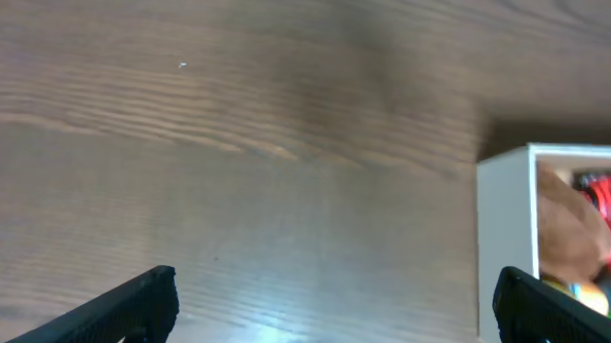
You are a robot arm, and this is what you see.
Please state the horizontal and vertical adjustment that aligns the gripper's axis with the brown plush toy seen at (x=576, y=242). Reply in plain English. The sideways and vertical offset from the gripper's axis to the brown plush toy seen at (x=576, y=242) is 209 millimeters right and 109 millimeters down.
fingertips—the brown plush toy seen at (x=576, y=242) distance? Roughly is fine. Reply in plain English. The gap from the gripper tips to the brown plush toy seen at (x=576, y=242) is around 281 millimeters.
